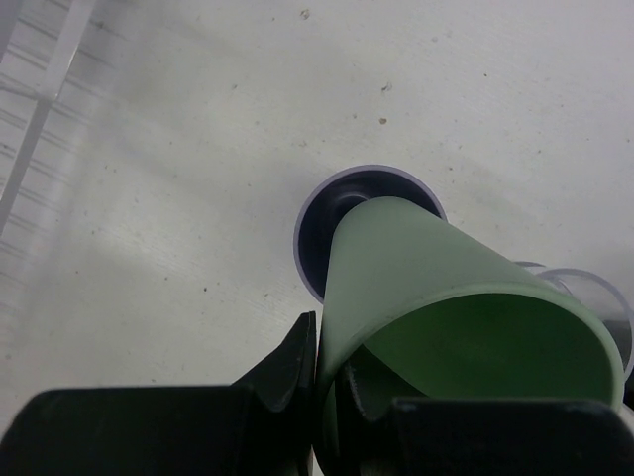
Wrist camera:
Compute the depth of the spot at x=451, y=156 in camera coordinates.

approximately 33.6 cm

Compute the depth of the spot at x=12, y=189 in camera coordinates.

approximately 33.2 cm

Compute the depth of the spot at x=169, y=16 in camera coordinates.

approximately 31.0 cm

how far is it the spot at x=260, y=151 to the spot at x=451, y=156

approximately 16.4 cm

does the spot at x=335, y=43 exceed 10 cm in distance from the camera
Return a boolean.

true

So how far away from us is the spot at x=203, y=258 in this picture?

approximately 34.8 cm

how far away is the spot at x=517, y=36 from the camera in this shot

approximately 31.9 cm

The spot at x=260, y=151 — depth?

approximately 33.2 cm

